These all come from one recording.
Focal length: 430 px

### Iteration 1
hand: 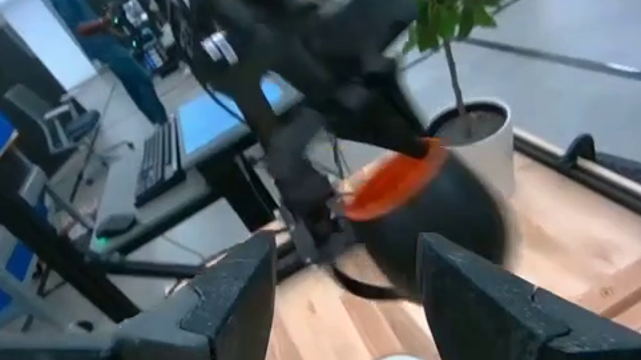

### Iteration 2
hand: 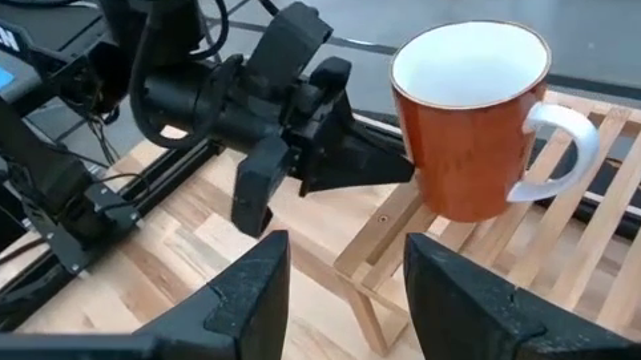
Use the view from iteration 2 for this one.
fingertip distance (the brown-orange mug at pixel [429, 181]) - 21.5 cm
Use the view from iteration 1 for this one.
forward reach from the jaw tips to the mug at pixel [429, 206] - 15.6 cm
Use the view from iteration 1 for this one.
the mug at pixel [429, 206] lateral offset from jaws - right by 6.7 cm
